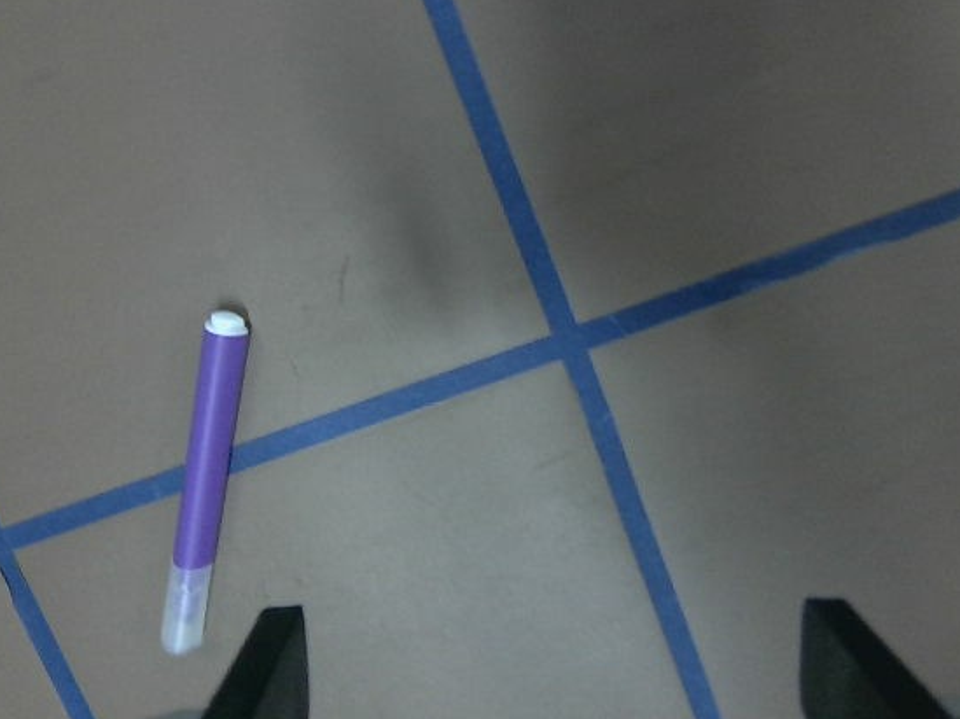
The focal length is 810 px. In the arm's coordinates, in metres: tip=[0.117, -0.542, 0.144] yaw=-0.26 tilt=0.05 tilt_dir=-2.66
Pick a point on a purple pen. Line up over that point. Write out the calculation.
Purple pen: pixel (226, 331)
Going straight down, the gripper lands at: (534, 427)
Error right in the image ≈ -0.110 m
Error up in the image ≈ 0.041 m
Image right, in the arm's axes = (cos(yaw), sin(yaw)) = (cos(-0.26), sin(-0.26)) = (0.966, -0.257)
Image up, in the arm's axes = (-sin(yaw), cos(yaw)) = (0.257, 0.966)
Move = error right · image right + error up · image up = -0.110 · (0.966, -0.257) + 0.041 · (0.257, 0.966) = (-0.096, 0.068) m
Target = tip + move = (0.117, -0.542) + (-0.096, 0.068) = (0.021, -0.474) m
Distance to move = √((-0.096)² + 0.068²) = 0.118 m
Lined up before the move (within 0.02 m)? 0.118 ≥ 0.02, so no
